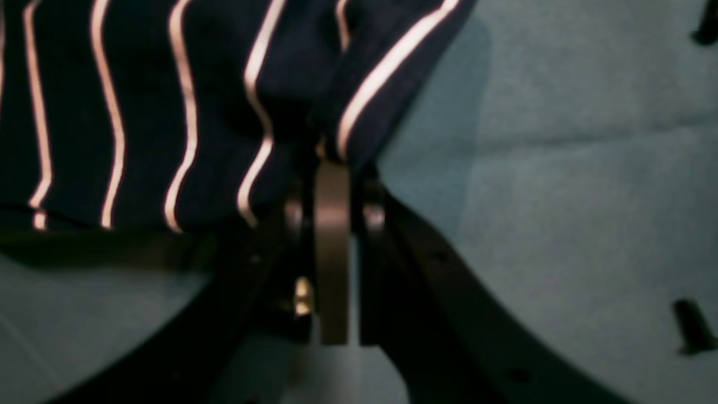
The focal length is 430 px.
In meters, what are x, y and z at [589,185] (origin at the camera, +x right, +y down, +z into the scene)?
(0.081, -0.005, 0.153)

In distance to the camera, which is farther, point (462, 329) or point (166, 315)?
point (166, 315)

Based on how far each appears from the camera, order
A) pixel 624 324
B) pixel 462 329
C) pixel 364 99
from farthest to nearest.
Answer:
1. pixel 624 324
2. pixel 364 99
3. pixel 462 329

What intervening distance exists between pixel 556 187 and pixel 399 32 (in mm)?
84

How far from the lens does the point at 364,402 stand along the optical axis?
0.527 feet

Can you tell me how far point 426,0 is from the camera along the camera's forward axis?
11.2cm

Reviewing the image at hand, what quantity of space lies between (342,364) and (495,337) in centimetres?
11.2

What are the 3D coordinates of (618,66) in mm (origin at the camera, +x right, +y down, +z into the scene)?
(91, -47, 155)

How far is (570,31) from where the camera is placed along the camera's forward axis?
159mm

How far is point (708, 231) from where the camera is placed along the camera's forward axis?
5.73 inches

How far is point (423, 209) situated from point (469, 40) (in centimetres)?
6.6

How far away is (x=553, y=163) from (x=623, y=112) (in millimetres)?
29

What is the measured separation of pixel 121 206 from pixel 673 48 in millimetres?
193

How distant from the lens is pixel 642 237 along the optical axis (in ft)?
0.489

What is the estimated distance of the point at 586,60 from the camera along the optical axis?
15.7 cm

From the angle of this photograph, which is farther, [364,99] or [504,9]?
[504,9]

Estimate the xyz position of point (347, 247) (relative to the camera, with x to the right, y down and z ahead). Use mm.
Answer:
(-3, 10, 96)

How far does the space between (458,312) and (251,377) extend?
35 mm

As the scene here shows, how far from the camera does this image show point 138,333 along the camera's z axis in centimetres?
18.0

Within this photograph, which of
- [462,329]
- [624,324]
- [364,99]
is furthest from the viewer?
[624,324]

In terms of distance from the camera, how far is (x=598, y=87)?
0.155 metres

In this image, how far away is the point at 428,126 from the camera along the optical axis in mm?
165

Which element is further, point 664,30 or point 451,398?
point 664,30
